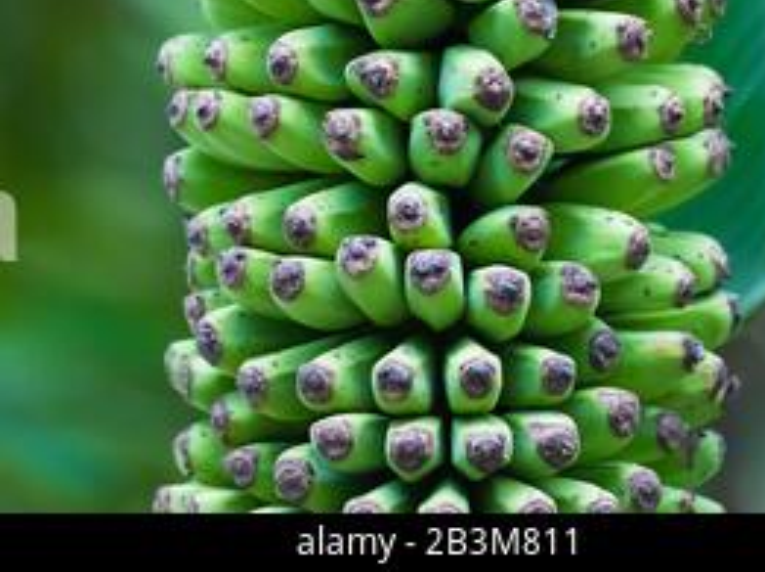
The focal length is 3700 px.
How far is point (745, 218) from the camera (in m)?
1.432
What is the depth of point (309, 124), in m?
1.173
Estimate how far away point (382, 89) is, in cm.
114.7
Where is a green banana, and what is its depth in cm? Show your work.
Position in the image: (649, 174)
Edge pixels: (549, 195), (728, 159)
Span in the image = √((728 - 549)² + (195 - 159)²) = 183 px
Physical span ≈ 5.9 cm
Distance = focal length × physical span / span in the image = 3700 × 5.9 / 183 = 119.3 cm
